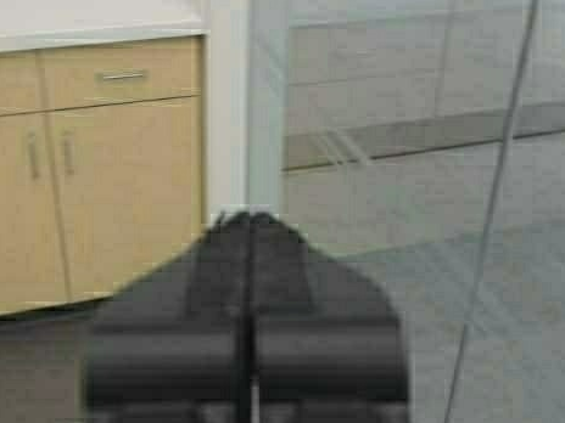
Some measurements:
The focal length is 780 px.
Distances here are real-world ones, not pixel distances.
point (424,180) / point (11,26) distance ... 0.98 m
point-to-point distance point (126,142)–point (185,9) ... 0.31 m
camera depth of point (11,26) ... 1.53 m
range delta point (126,142) minus point (424,180) ... 0.75 m
